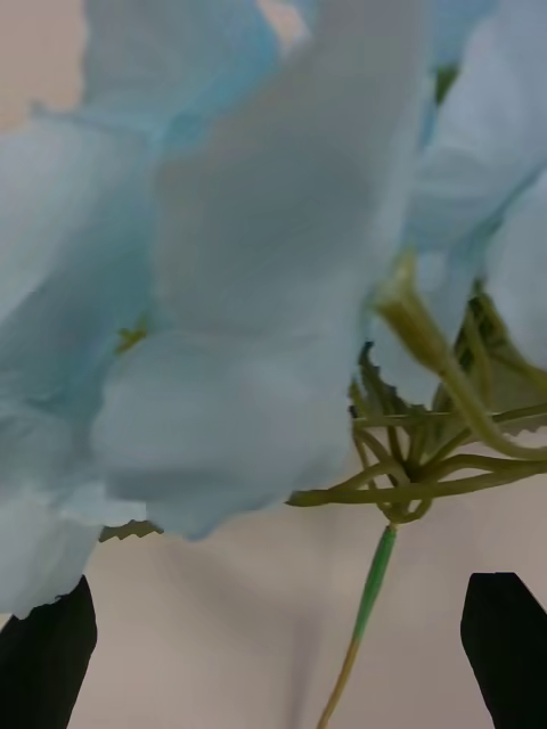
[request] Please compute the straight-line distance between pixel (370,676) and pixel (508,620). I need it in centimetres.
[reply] 10.4 centimeters
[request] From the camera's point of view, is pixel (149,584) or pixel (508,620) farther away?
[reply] pixel (149,584)
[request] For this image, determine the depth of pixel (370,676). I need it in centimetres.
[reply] 16.1 centimeters
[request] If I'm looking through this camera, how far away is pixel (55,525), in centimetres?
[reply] 7.0 centimeters
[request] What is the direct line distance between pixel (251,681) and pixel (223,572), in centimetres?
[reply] 5.3 centimeters
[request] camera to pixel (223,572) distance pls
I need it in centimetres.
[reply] 15.3 centimeters
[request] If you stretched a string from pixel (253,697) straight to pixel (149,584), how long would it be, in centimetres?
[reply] 6.4 centimeters
